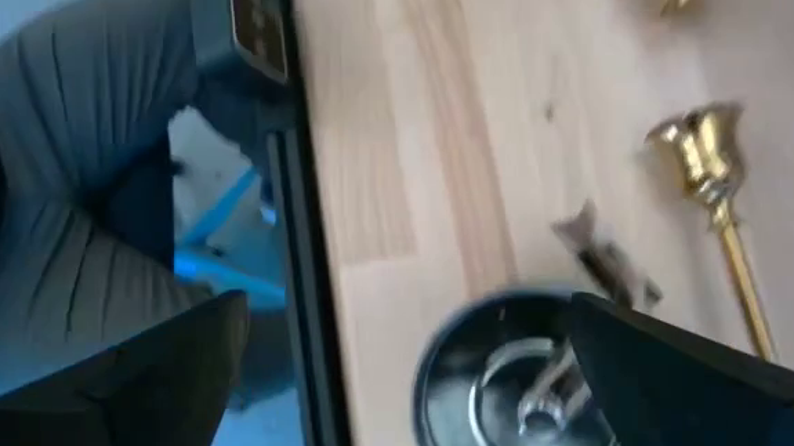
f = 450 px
the brass stick seen at (718, 211) forward distance from tips along the gripper's axis - 2.6 in
the brass stick seen at (718, 211) offset left or right of the fingertips - 4.8 in to the right
hand-cam up/down offset from the gripper's centerline to the brass stick seen at (718, 211) - 0.2 in up
